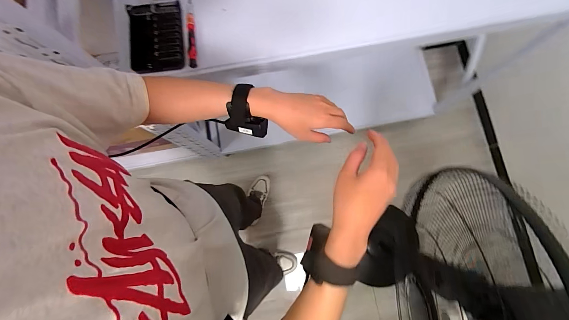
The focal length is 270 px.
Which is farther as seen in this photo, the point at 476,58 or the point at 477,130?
the point at 477,130

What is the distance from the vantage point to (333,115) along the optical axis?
0.45 meters

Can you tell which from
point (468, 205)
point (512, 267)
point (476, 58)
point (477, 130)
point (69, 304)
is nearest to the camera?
point (69, 304)

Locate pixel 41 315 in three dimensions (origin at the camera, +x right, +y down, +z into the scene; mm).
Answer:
(-158, 101, 187)

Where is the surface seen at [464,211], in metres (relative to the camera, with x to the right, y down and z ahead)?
(0.348, 0.100, 0.514)

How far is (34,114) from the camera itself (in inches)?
10.94

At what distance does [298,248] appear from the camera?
137.7 cm

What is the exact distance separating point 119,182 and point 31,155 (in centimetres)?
8.0

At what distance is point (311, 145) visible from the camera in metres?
1.46

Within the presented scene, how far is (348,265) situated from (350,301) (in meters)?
1.23

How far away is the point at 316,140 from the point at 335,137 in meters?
0.95

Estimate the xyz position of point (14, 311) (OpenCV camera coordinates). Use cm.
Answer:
(-16.4, 9.3, 17.6)

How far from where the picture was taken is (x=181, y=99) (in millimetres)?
429

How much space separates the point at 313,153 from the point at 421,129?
2.200 feet

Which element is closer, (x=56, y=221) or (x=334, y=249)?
(x=56, y=221)

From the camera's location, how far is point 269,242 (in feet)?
4.61

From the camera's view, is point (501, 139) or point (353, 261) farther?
point (501, 139)

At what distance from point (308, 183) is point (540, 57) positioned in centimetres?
107.6

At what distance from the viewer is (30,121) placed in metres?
0.27

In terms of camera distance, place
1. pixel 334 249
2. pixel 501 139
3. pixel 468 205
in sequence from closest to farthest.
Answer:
pixel 334 249 < pixel 468 205 < pixel 501 139

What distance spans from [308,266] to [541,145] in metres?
1.34

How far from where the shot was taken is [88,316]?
0.21 m

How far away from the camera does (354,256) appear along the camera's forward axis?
33.4 cm
